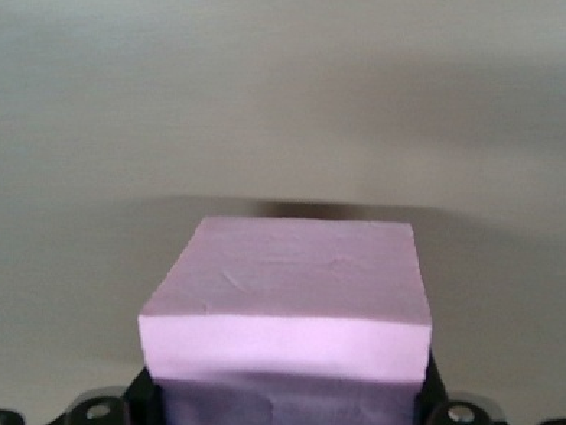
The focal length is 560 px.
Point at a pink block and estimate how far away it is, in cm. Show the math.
Location: (285, 328)
Endpoints: (146, 362), (426, 362)
Apparent size = 426 − 146 = 280 px
True size ≈ 6.1 cm
Distance from the camera = focal length × true size ÷ apparent size = 560 × 6.1 ÷ 280 = 12.2 cm
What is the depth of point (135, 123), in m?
0.203
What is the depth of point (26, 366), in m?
0.223
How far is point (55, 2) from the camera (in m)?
0.195
